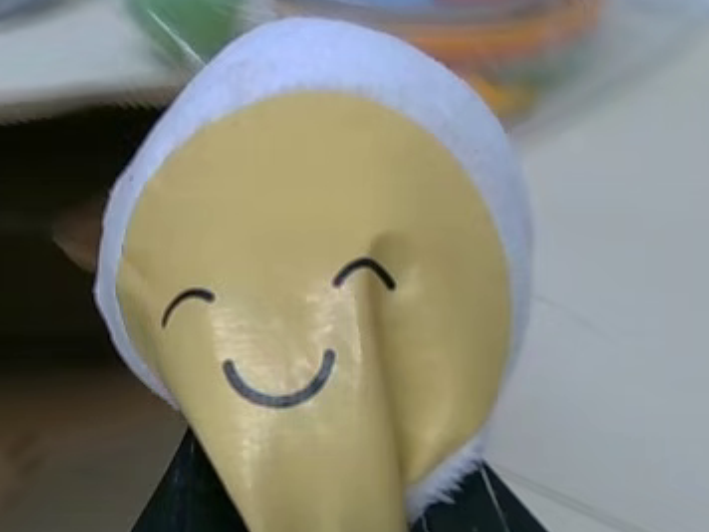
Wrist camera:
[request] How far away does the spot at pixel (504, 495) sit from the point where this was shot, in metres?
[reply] 0.069
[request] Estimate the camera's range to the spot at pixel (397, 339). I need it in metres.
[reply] 0.068
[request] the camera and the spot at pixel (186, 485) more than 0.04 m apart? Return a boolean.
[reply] true
